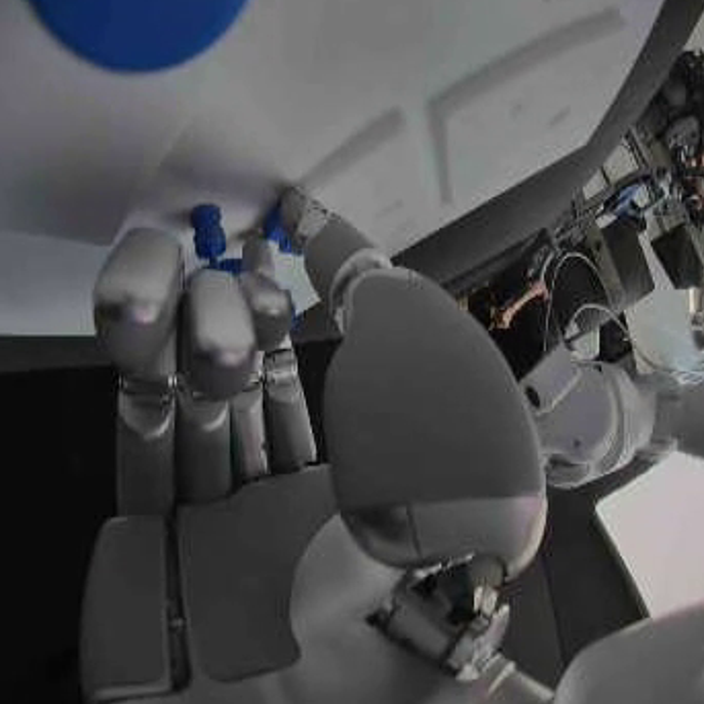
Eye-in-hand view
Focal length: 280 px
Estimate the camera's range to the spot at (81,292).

9.5 centimeters

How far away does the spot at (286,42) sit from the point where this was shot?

5.3 centimeters

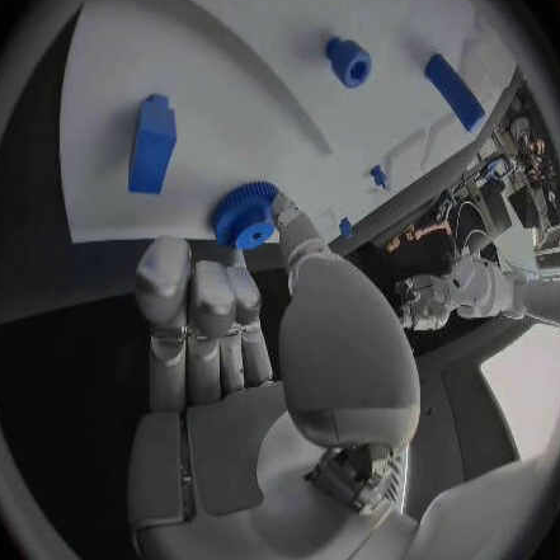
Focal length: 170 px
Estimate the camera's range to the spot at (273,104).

6.8 centimeters

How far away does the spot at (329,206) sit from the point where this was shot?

20.2 centimeters

